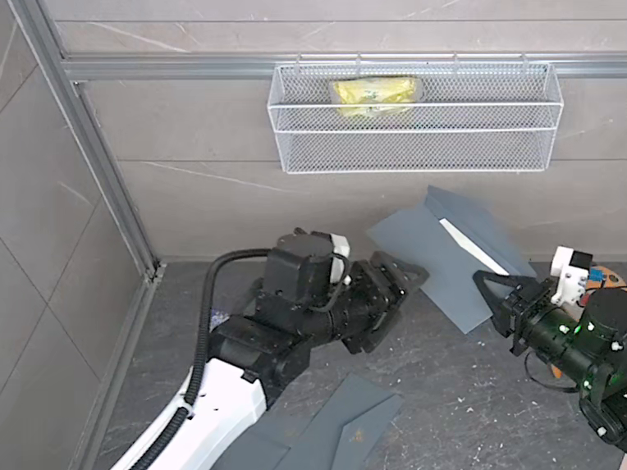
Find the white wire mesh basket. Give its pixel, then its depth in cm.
(473, 125), 89.9 cm
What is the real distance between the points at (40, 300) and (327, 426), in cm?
48.6
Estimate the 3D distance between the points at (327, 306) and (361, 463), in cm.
42.2
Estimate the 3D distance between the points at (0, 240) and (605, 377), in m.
0.814
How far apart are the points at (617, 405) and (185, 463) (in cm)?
42.1
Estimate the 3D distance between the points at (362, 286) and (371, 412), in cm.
37.4
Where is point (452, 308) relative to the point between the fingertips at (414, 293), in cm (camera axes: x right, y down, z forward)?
4.8, 1.9, -1.5
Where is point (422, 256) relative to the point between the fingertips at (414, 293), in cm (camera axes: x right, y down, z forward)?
1.1, -5.0, 3.4
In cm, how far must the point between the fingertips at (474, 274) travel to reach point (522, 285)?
6.8
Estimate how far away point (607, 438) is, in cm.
62.4
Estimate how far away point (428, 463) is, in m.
0.949
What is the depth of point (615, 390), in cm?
65.7
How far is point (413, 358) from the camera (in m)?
1.085
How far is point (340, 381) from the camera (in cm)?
104.5
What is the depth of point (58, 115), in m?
0.974
